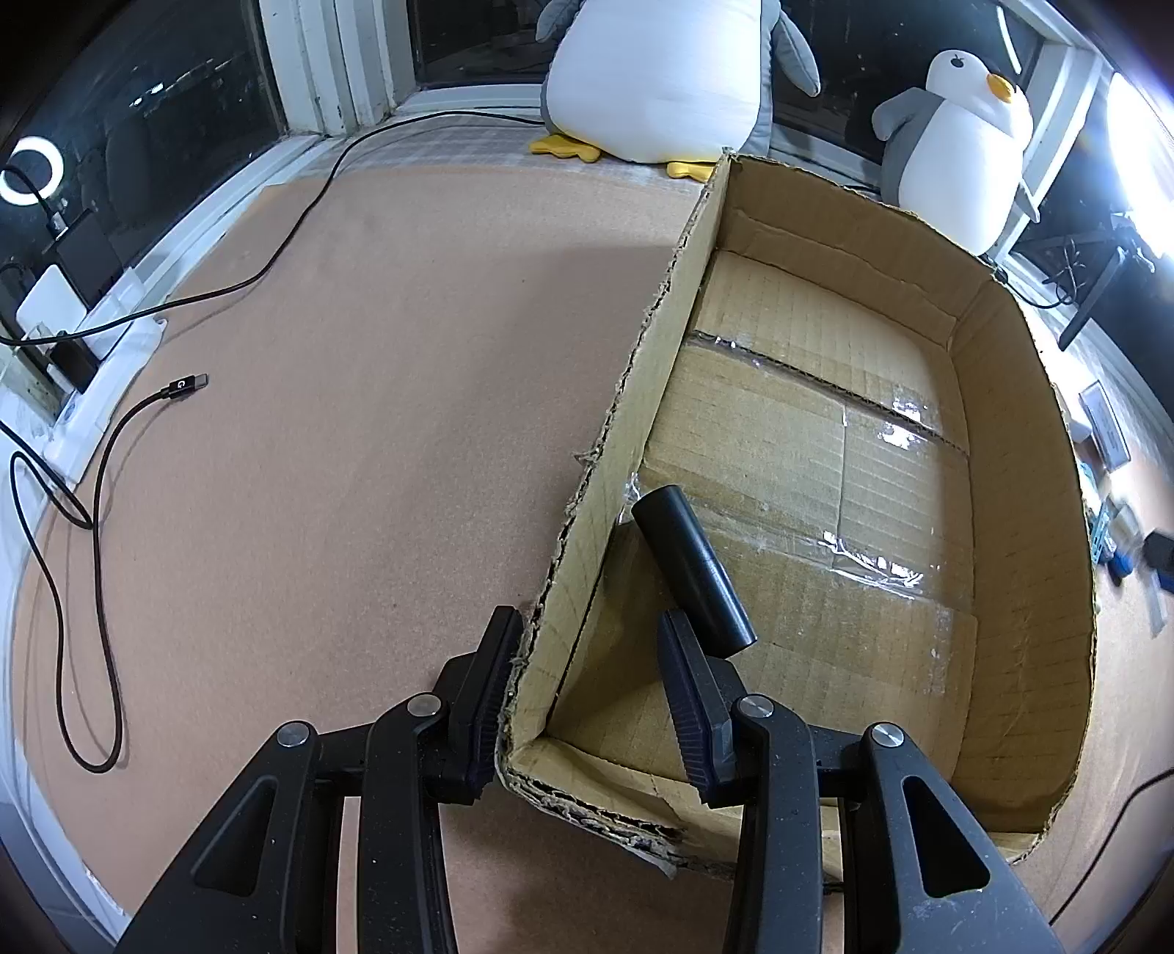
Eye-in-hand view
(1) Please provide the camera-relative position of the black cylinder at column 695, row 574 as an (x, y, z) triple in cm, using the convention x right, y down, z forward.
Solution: (2.9, 2.1, 12.2)
